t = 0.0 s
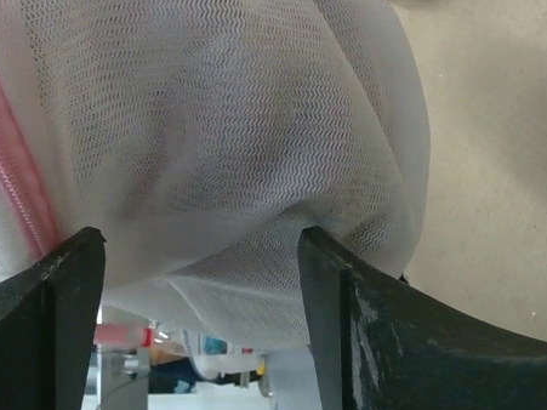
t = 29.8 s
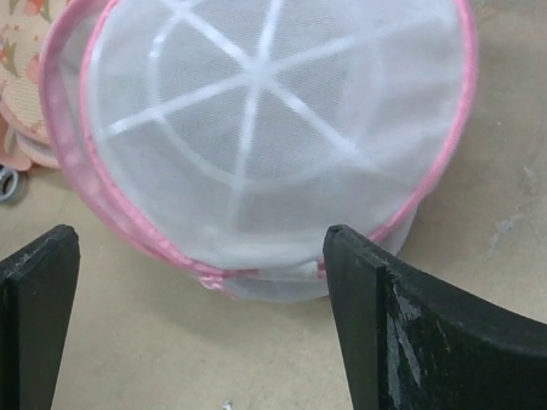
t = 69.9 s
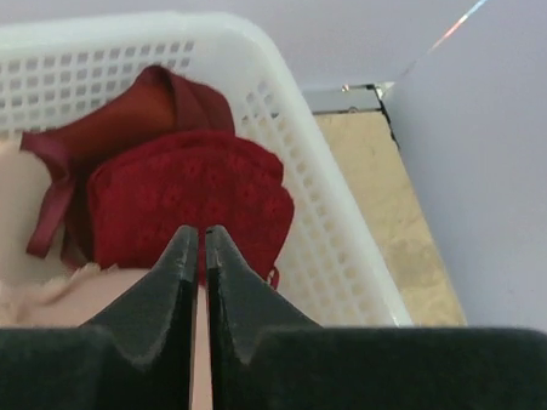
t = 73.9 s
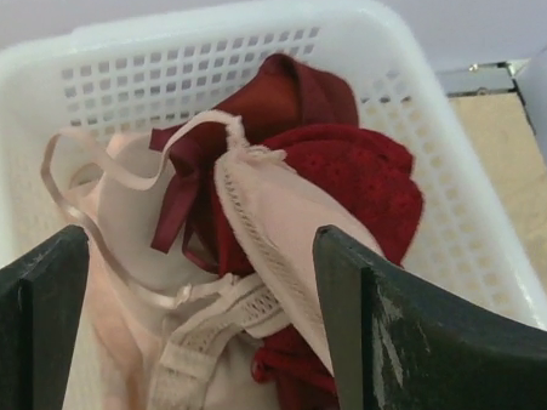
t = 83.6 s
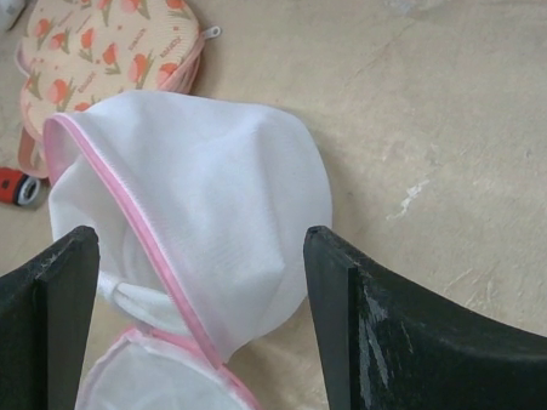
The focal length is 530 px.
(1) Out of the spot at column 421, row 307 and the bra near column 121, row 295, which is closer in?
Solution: Depth-wise, of the spot at column 421, row 307 and the bra near column 121, row 295, the nearer is the spot at column 421, row 307.
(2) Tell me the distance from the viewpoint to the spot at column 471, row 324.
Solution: In camera coordinates, the spot at column 471, row 324 has a depth of 8.5 centimeters.
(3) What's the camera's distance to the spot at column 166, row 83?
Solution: The camera is separated from the spot at column 166, row 83 by 39.1 centimeters.
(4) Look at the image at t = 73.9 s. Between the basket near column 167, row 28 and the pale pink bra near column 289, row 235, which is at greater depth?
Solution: Between the pale pink bra near column 289, row 235 and the basket near column 167, row 28, the one that lies farther from the camera is the basket.
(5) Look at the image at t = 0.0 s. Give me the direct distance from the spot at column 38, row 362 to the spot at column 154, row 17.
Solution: The vector from the spot at column 38, row 362 to the spot at column 154, row 17 has a length of 7.5 centimeters.
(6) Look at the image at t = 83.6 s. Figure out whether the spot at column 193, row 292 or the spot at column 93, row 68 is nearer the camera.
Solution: Between the spot at column 93, row 68 and the spot at column 193, row 292, the one closer to the camera is the spot at column 193, row 292.
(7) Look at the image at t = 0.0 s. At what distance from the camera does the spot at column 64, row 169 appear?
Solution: The z-distance from the camera to the spot at column 64, row 169 is 12.1 centimeters.
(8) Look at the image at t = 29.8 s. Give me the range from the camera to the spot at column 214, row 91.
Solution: The range from the camera to the spot at column 214, row 91 is 20.0 centimeters.
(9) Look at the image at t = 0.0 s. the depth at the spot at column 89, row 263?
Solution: The spot at column 89, row 263 lies at roughly 12.3 centimeters from the camera.
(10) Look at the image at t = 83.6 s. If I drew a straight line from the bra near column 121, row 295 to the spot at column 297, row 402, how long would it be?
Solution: The bra near column 121, row 295 and the spot at column 297, row 402 sit about 11.1 centimeters from each other.
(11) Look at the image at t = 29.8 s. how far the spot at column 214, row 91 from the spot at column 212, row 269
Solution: Taking depth into account, the spot at column 214, row 91 and the spot at column 212, row 269 are 7.5 centimeters apart.
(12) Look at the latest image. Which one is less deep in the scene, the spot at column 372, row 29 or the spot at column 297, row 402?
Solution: Comparing the spot at column 372, row 29 with the spot at column 297, row 402, the nearer to the camera is the spot at column 297, row 402.
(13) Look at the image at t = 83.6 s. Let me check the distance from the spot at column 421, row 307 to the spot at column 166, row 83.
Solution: The distance from the spot at column 421, row 307 to the spot at column 166, row 83 is 33.6 centimeters.
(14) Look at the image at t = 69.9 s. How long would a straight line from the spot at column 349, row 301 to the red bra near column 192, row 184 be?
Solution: The distance separating the spot at column 349, row 301 and the red bra near column 192, row 184 is roughly 12.0 centimeters.
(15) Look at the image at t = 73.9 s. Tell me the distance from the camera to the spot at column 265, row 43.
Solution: From where the picture was taken, the spot at column 265, row 43 is about 32.7 centimeters away.
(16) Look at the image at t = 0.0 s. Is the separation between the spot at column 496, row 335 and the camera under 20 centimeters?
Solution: Yes.
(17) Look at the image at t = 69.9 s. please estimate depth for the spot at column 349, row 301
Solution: Looking through the camera, the spot at column 349, row 301 is about 33.3 centimeters away.
